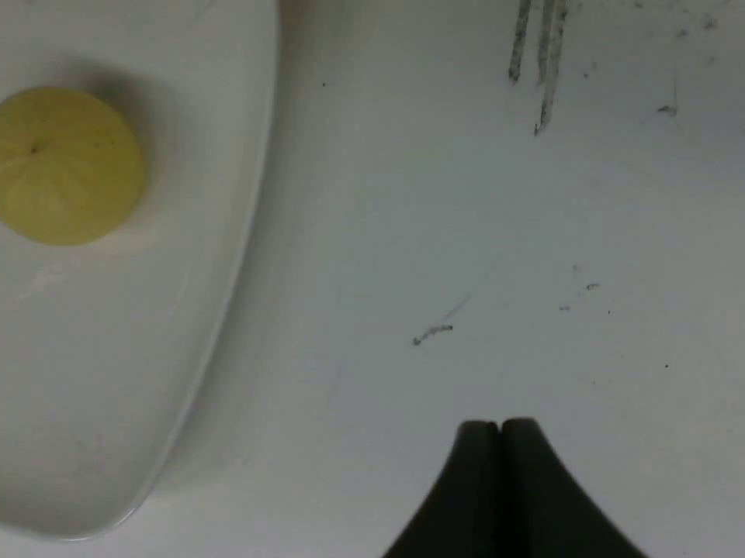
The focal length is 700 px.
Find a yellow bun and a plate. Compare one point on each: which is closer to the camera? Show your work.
Yellow bun: at (58, 163), depth ≈ 24.5 cm
Plate: at (112, 387), depth ≈ 27.5 cm
Comparison: 24.5 < 27.5
Closer to the camera: yellow bun
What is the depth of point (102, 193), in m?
0.252
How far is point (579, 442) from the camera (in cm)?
25.9
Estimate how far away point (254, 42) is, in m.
0.259
